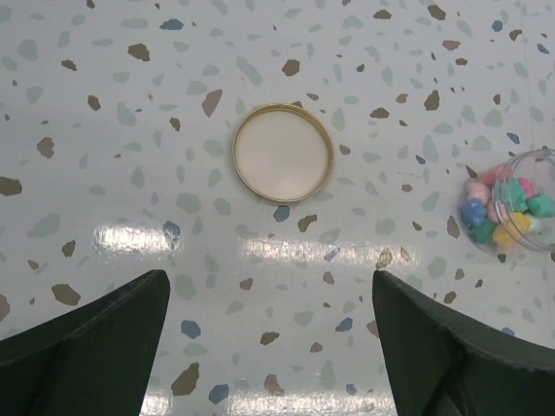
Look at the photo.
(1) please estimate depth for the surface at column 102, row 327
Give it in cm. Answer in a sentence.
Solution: The range from the camera to the surface at column 102, row 327 is 9.4 cm.
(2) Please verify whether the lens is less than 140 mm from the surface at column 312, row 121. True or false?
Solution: false
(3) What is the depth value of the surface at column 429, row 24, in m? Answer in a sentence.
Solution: The camera sees the surface at column 429, row 24 at a depth of 0.381 m.
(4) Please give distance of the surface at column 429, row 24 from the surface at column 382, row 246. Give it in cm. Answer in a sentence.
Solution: Going straight from the surface at column 429, row 24 to the surface at column 382, row 246 covers 23.6 cm.
